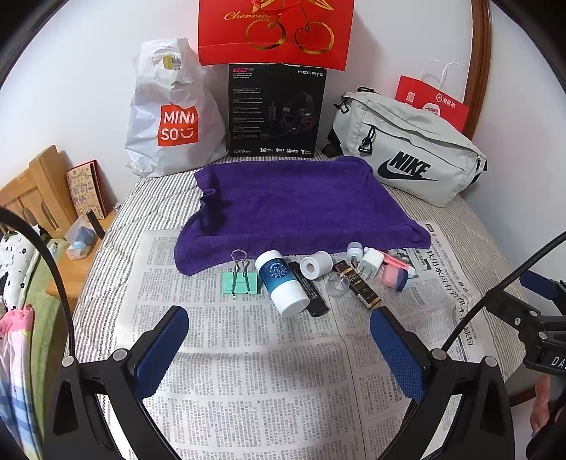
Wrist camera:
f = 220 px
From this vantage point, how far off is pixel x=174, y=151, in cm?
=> The depth is 38.0 cm.
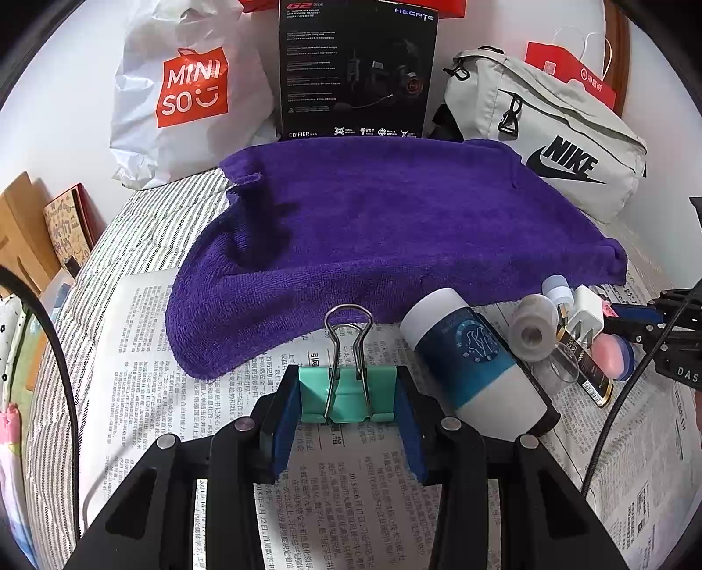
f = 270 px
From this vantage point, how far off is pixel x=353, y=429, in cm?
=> The depth is 11.1 cm.
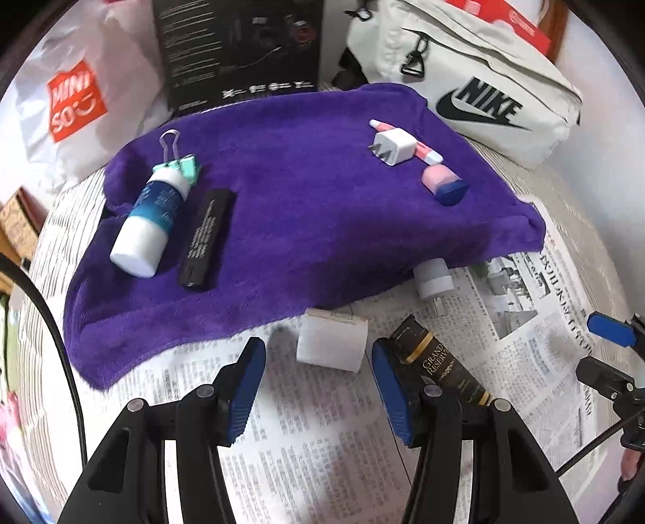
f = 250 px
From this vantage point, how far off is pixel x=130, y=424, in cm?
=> The depth is 5.1 cm.
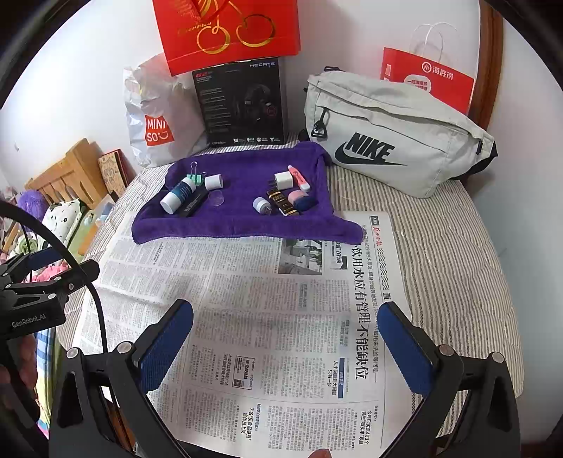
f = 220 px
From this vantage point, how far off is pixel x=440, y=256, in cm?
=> The depth is 29.0 cm.
